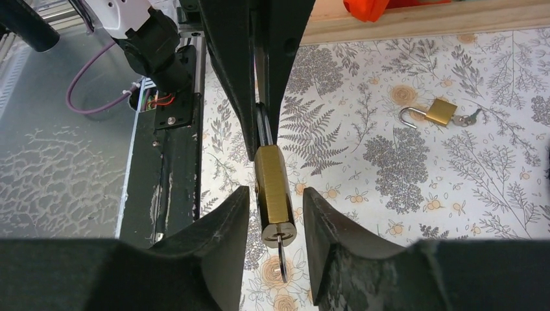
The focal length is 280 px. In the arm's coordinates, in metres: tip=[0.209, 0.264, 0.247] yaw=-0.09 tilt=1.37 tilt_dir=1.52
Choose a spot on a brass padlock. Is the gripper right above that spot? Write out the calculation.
Brass padlock: at (440, 113)
Spot straight below the gripper: (276, 193)
Error right in the picture ≈ 0.196 m
Error up in the picture ≈ 0.192 m
Picture right, in the arm's axes = (cos(yaw), sin(yaw)) = (cos(-0.09), sin(-0.09)) = (0.996, -0.090)
Picture up, in the arm's axes = (-sin(yaw), cos(yaw)) = (0.090, 0.996)
Move = error right · picture right + error up · picture up = 0.196 · (0.996, -0.090) + 0.192 · (0.090, 0.996) = (0.212, 0.174) m
New position = tip + move = (0.209, 0.264) + (0.212, 0.174) = (0.421, 0.438) m
Length of the move = √(0.212² + 0.174²) = 0.274 m
Lined up (within 0.02 m)? 0.274 ≥ 0.02, so no
